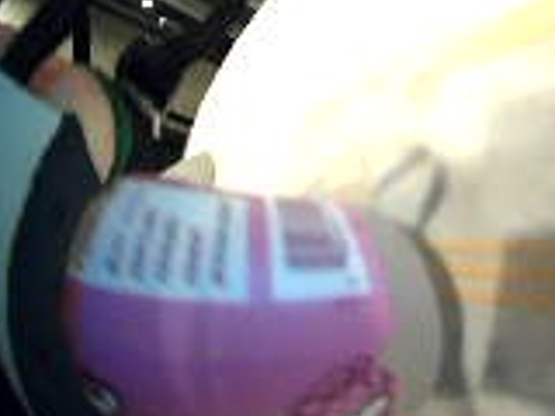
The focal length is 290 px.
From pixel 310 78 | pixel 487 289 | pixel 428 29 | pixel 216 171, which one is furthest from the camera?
pixel 216 171

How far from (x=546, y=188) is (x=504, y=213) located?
13 mm

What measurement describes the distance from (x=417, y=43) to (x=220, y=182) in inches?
9.94

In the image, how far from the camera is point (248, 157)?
0.787 ft

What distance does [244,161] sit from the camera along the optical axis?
24.7 cm

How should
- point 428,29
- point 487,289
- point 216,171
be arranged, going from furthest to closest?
point 216,171 > point 428,29 > point 487,289

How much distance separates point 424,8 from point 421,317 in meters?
0.12

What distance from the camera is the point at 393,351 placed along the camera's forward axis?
0.246 ft

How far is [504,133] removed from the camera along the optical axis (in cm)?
5.6

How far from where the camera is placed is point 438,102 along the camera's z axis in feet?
0.26

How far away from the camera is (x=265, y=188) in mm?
193

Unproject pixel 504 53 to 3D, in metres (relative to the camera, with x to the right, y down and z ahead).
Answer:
(0.065, -0.045, 0.055)

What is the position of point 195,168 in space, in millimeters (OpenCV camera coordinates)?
(-94, -39, 322)

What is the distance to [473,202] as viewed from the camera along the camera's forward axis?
64mm

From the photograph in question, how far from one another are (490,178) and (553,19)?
0.178 ft

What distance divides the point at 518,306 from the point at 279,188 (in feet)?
0.46

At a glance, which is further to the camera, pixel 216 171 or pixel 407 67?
pixel 216 171

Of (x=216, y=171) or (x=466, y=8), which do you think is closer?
(x=466, y=8)

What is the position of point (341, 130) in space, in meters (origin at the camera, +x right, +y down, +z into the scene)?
(0.029, -0.036, 0.126)

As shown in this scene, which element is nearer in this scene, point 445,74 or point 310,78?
point 445,74

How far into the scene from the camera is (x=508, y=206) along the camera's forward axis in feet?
0.18

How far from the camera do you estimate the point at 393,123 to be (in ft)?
0.32

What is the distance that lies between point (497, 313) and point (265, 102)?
0.742 feet
